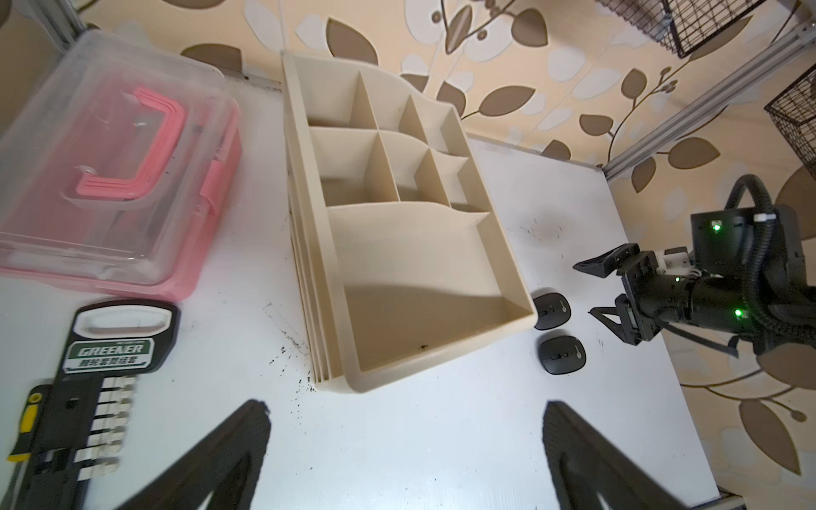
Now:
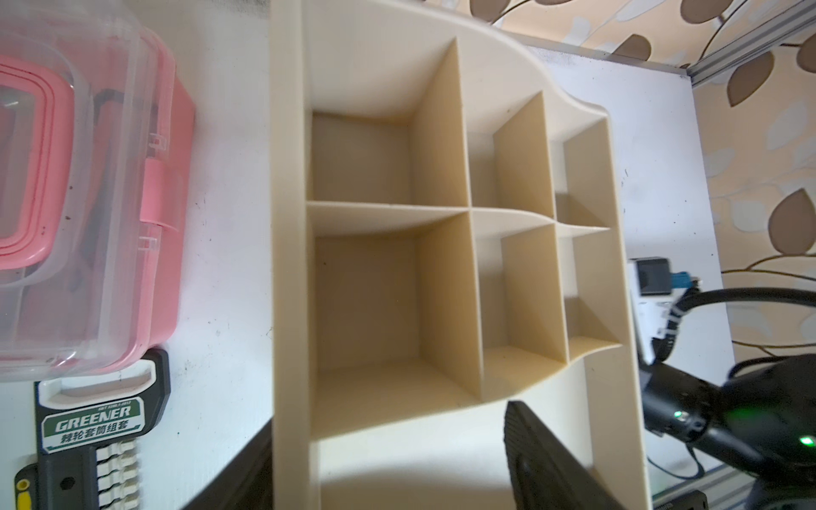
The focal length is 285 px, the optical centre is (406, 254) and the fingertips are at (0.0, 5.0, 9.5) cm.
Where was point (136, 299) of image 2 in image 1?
[182, 244]
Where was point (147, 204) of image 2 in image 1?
[206, 185]
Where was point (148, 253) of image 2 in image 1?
[198, 216]
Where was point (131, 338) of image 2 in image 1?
[170, 272]
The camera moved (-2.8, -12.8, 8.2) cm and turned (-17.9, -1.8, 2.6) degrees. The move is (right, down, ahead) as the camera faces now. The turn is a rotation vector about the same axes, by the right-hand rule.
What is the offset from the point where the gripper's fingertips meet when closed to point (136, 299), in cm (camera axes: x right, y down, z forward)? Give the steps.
Match in image 1: (182, 244)
Lens distortion: small
Corrected for the turn = (182, 244) rotated by (17.9, 1.8, -2.6) degrees = (182, 163)
Shift in y = 163 - 299 = -136 px
Pixels from centre = 163 - 254 = -91 px
Depth = (focal length * move down - pixels from centre * move ahead) / shift = (285 * (-12.8) - (-91) * 8.2) / (-136) = (-3648 - (-746.2)) / (-136) = -2901.8 / (-136) = 21.3 cm
Right of the camera ~ -20.3 cm
Down from the camera ~ 3.1 cm
From the fingertips = (right, down, depth) - fingertips = (-20.3, 3.1, 21.3) - (0.0, 5.0, 9.5) = (-20.3, -1.9, 11.8) cm
Is that point where the fingertips would close? no
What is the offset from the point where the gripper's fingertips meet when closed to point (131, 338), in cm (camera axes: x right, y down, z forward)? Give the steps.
Match in image 1: (170, 272)
Lens distortion: small
Corrected for the turn = (170, 272) rotated by (17.9, 1.8, -2.6) degrees = (178, 193)
Shift in y = 193 - 338 = -145 px
Pixels from centre = 193 - 254 = -61 px
Depth = (focal length * move down - pixels from centre * move ahead) / shift = (285 * (-12.8) - (-61) * 8.2) / (-145) = (-3648 - (-500.2)) / (-145) = -3147.8 / (-145) = 21.7 cm
Right of the camera ~ -21.0 cm
Down from the camera ~ 6.0 cm
From the fingertips = (right, down, depth) - fingertips = (-21.0, 6.0, 21.7) - (0.0, 5.0, 9.5) = (-21.0, 1.0, 12.2) cm
Is that point where the fingertips would close? no
